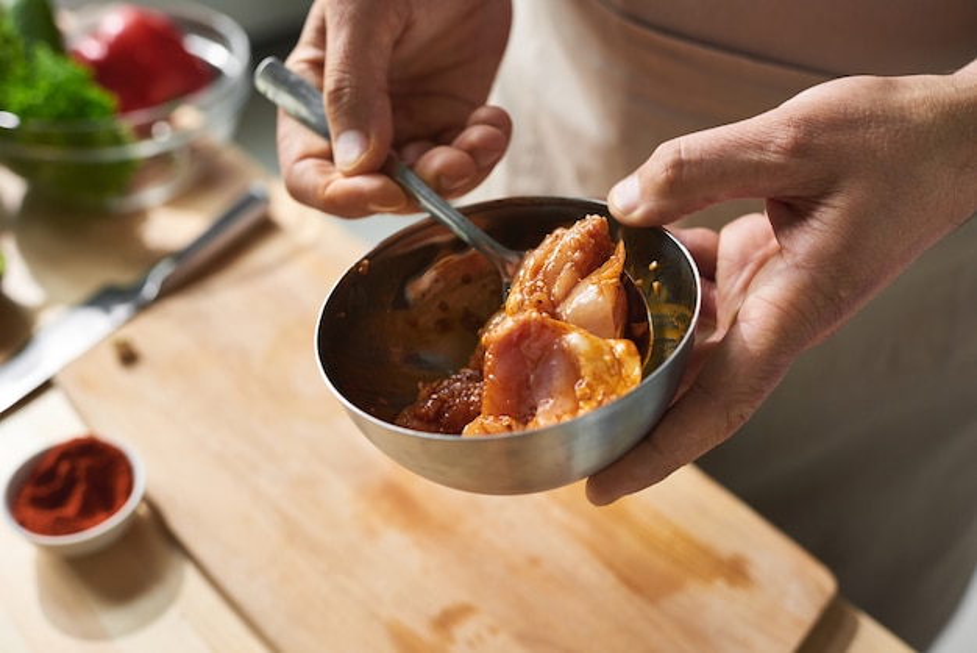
Query: Tell me how far into the scene point column 345, row 486 sits, measured from the camera. I need it in centimetres. Roughly is fine. Don't use digits.
Result: Sixty-two centimetres
Query: Does the camera see the knife handle located at column 208, row 244 at a greater distance than the metal spoon located at column 426, row 197?
Result: Yes
Query: between point column 203, row 32 and the stainless steel bowl located at column 447, row 335 which is further from camera
Result: Point column 203, row 32
